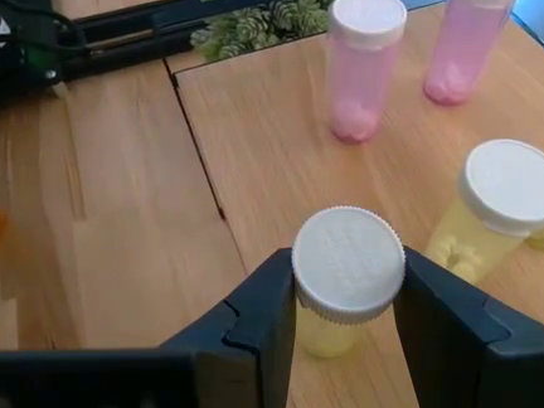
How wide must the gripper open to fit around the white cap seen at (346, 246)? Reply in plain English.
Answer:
It measures about 2.6 cm.
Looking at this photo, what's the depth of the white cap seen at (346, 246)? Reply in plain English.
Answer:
9.5 cm.
